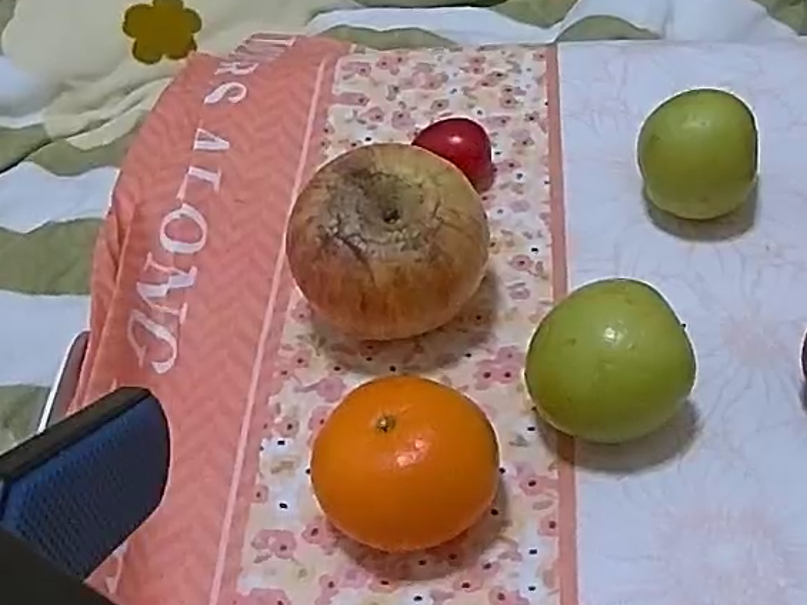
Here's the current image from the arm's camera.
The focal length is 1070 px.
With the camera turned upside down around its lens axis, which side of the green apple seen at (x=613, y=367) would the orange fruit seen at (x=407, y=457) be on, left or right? right
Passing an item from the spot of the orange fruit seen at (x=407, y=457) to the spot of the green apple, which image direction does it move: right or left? right
